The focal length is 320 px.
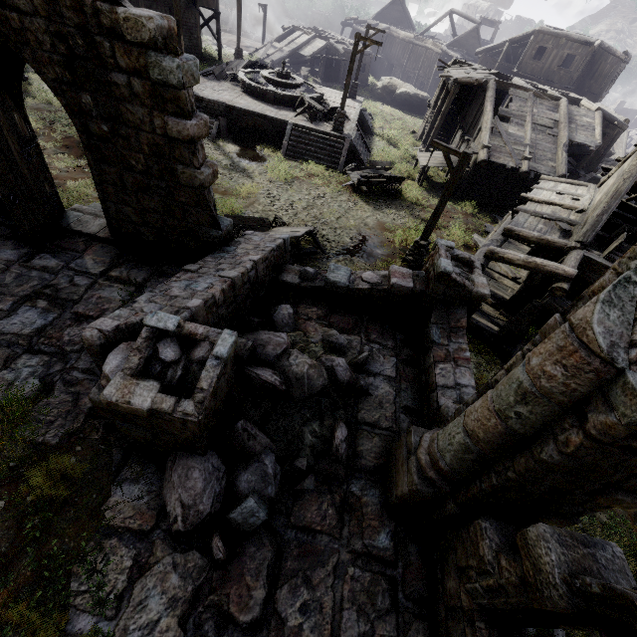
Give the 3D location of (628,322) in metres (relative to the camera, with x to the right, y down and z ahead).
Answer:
(2.60, 0.04, 2.67)

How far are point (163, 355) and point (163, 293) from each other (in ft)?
6.86

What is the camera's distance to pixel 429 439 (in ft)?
16.4

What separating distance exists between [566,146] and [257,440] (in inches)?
968

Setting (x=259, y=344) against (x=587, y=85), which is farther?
(x=587, y=85)

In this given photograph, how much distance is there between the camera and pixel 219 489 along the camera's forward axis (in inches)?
196

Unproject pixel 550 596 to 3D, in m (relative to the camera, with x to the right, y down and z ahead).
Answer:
(2.15, 2.57, 2.95)

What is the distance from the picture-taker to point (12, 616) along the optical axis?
377 cm

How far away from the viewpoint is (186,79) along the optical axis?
5938mm

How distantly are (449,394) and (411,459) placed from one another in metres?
1.90

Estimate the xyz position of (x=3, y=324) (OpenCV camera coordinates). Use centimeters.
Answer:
(-638, 13, 645)

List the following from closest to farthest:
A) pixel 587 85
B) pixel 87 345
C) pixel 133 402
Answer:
pixel 133 402 → pixel 87 345 → pixel 587 85

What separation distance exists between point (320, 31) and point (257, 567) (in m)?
53.5

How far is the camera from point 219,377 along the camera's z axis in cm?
459

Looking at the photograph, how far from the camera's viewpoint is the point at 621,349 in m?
2.64

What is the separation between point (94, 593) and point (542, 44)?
40810 mm

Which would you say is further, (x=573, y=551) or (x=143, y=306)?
(x=143, y=306)

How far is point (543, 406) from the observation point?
3166 millimetres

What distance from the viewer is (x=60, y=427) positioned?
5395 mm

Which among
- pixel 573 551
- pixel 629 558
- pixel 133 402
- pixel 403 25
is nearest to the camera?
pixel 573 551

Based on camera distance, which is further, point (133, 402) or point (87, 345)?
point (87, 345)

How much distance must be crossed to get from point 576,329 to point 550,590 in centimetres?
243

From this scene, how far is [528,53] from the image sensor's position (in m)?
27.3
